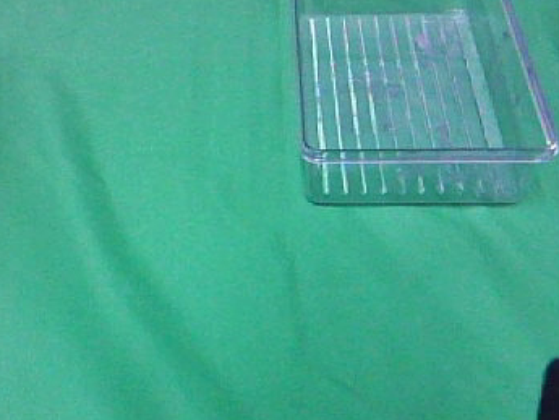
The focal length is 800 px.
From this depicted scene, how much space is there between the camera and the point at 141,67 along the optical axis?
20.83 inches

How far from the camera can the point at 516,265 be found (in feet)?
1.445

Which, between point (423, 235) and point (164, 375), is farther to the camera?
point (423, 235)

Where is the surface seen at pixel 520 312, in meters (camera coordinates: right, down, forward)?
(0.123, 0.052, 0.422)

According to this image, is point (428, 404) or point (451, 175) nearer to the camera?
point (428, 404)

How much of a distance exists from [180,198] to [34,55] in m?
0.163

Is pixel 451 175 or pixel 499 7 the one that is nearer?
pixel 451 175

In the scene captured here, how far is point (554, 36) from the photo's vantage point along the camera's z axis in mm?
562

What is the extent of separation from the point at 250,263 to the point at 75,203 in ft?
0.357

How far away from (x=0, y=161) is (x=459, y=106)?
28.6 centimetres

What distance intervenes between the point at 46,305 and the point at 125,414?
7.6 centimetres

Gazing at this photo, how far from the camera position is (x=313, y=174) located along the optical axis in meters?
0.460

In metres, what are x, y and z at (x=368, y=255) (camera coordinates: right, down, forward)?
(0.048, 0.025, 0.440)

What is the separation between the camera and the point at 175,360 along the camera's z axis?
393mm

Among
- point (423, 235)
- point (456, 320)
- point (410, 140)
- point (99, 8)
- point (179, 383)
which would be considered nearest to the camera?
point (179, 383)

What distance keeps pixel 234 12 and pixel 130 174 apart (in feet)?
0.544

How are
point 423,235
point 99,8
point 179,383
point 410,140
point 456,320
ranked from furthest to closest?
1. point 99,8
2. point 410,140
3. point 423,235
4. point 456,320
5. point 179,383

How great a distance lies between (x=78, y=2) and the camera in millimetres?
570

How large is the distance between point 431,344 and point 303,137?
131 mm

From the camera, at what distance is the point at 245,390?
0.385 m

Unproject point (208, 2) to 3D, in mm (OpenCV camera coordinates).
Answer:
(-52, -150, 575)

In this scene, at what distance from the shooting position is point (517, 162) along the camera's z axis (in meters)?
0.436

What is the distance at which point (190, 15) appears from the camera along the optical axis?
0.565 metres
